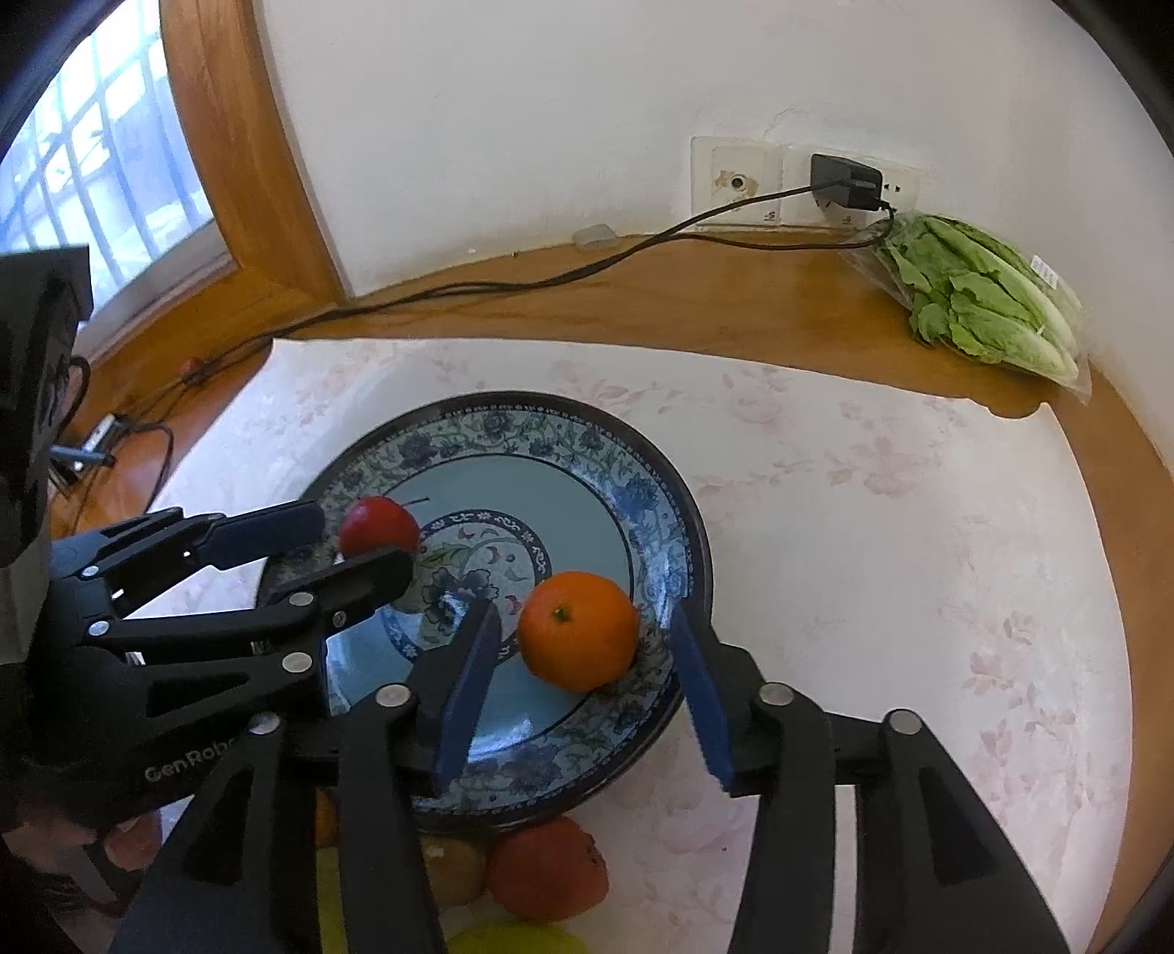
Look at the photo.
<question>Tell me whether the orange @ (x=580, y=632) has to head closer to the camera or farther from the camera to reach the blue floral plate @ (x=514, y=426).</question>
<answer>farther</answer>
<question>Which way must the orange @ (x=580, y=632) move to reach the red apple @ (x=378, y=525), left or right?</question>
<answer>left</answer>
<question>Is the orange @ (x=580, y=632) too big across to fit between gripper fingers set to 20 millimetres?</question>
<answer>Yes.</answer>
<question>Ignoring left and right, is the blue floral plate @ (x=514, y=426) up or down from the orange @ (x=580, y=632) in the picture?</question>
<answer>up</answer>
